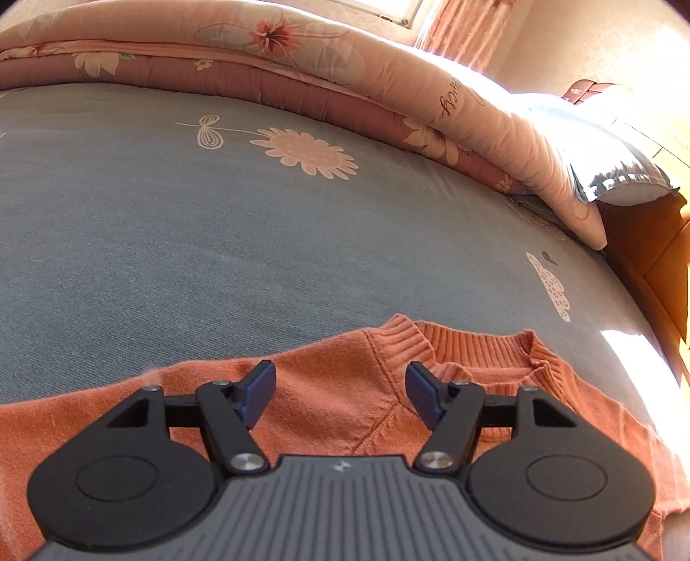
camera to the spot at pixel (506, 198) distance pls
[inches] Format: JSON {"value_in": 25.2}
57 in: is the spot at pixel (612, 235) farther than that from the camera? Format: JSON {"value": false}
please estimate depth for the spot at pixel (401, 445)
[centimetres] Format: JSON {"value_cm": 16.3}
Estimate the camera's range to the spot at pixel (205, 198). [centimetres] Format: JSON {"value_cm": 25.8}
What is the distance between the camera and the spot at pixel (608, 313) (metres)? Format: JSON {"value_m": 0.445}
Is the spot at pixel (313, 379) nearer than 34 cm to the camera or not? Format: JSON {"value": true}
